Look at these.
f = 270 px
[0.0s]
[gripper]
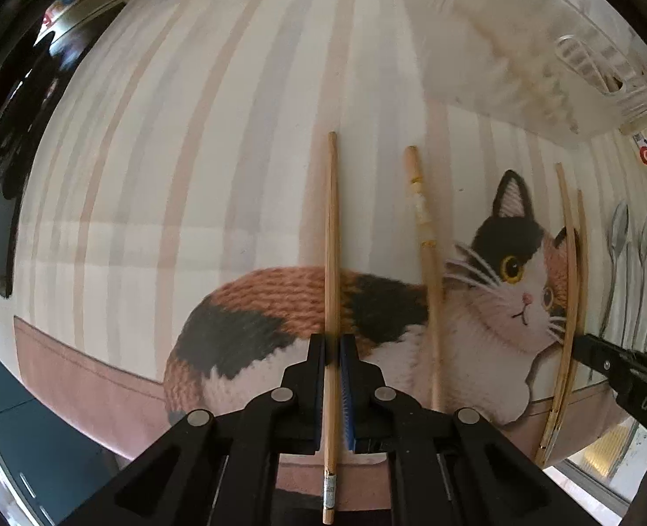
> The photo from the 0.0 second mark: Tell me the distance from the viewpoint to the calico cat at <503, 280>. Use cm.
13.2 centimeters.
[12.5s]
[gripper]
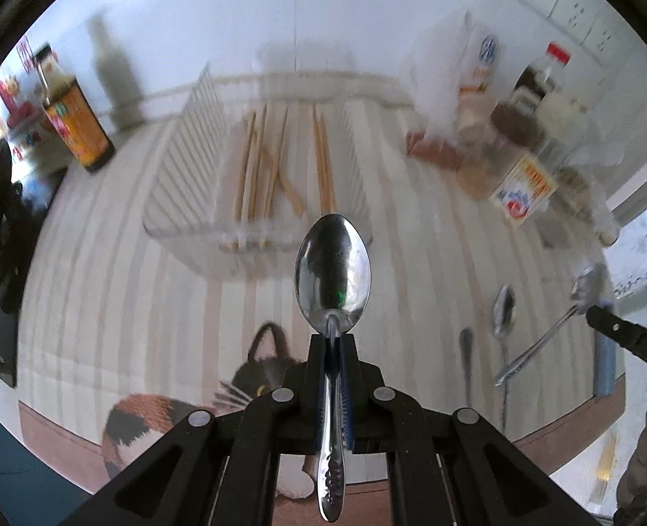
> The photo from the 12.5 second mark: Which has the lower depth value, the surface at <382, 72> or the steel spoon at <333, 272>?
The steel spoon at <333, 272>.
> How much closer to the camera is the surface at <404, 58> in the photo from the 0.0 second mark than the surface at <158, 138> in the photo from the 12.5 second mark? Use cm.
18.6 centimeters.
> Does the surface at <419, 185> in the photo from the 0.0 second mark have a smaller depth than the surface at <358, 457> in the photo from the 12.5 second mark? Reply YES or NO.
YES.
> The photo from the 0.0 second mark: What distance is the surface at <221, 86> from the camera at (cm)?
13.9 centimeters.
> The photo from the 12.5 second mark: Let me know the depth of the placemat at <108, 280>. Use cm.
24.2 centimeters.
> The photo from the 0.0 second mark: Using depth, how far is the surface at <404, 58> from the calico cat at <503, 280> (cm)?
16.0 centimeters.
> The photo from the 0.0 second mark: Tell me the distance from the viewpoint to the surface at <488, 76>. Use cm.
14.0 centimeters.
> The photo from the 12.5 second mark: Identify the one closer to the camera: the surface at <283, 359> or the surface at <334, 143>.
The surface at <283, 359>.
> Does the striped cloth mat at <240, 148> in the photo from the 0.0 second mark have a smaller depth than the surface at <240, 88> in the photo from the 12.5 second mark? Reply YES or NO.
YES.
